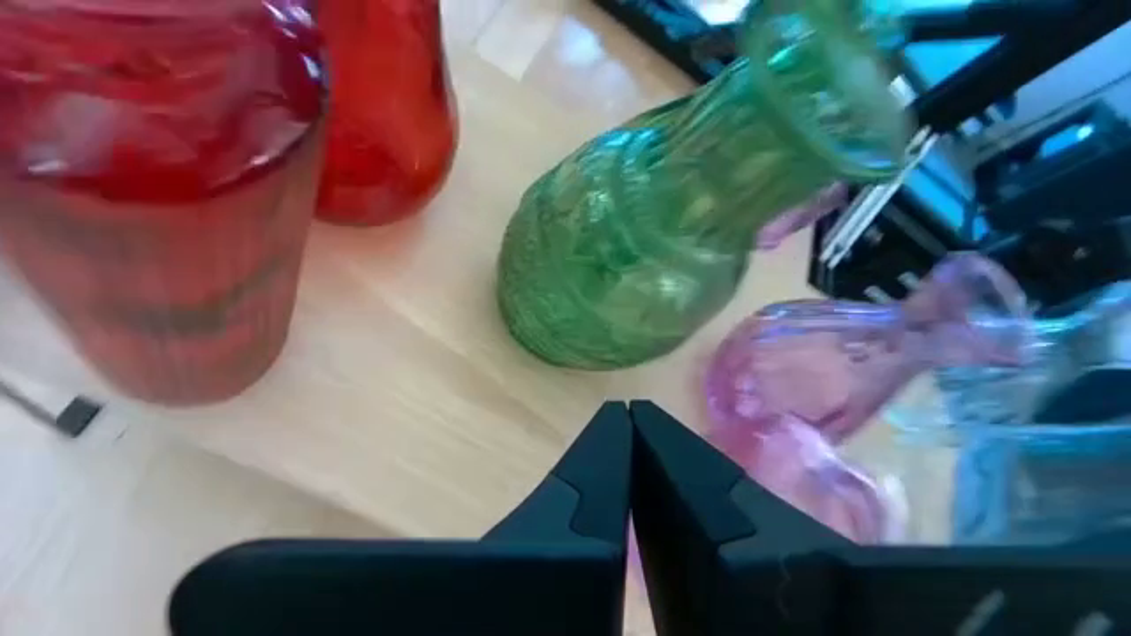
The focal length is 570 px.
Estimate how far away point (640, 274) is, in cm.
15.6
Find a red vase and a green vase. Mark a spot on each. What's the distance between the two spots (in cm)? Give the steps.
Red vase: at (391, 151), depth ≈ 16.9 cm
Green vase: at (638, 219), depth ≈ 15.0 cm
Difference across the image ≈ 7.5 cm
Depth difference = 16.9 - 15.0 = 1.9 cm
Straight-line distance = sqrt(difference across the image^2 + depth difference^2) = sqrt(7.5^2 + 1.9^2) = 7.7 cm
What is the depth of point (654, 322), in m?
0.165
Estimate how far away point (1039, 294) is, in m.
0.621
